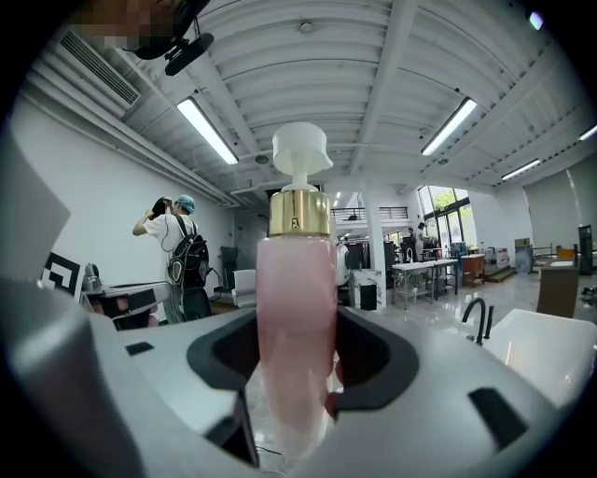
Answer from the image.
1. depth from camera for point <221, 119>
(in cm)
approx. 139.8cm
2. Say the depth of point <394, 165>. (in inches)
approx. 103.7in
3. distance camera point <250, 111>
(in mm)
approx. 1391mm
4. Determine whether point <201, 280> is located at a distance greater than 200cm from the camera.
no
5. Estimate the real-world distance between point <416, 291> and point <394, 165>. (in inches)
approx. 107.6in
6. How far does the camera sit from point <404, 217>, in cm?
approx. 500.5cm
